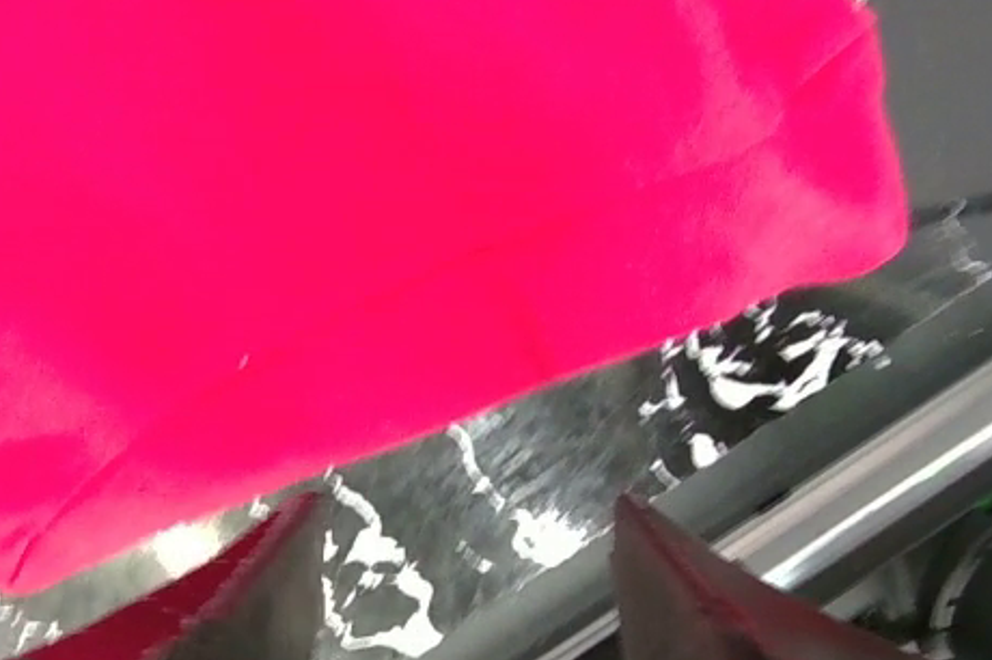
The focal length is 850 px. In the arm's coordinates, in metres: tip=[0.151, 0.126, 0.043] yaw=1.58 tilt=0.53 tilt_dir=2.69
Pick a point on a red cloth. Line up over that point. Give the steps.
Red cloth: pixel (193, 193)
Spot straight below the gripper: (423, 428)
Offset right in the image ≈ -0.041 m
Offset up in the image ≈ 0.054 m
Image right, in the arm's axes = (cos(yaw), sin(yaw)) = (cos(1.58), sin(1.58)) = (-0.009, 1.000)
Image up, in the arm's axes = (-sin(yaw), cos(yaw)) = (-1.000, -0.009)
Move = offset right × image right + offset up × image up = -0.041 × (-0.009, 1.000) + 0.054 × (-1.000, -0.009) = (-0.054, -0.041) m
Goal = tip + move = (0.151, 0.126) + (-0.054, -0.041) = (0.097, 0.085) m
Distance to move = √((-0.054)² + (-0.041)²) = 0.068 m
Lined up to begin with (within 0.02 m)? 0.068 ≥ 0.02, so no
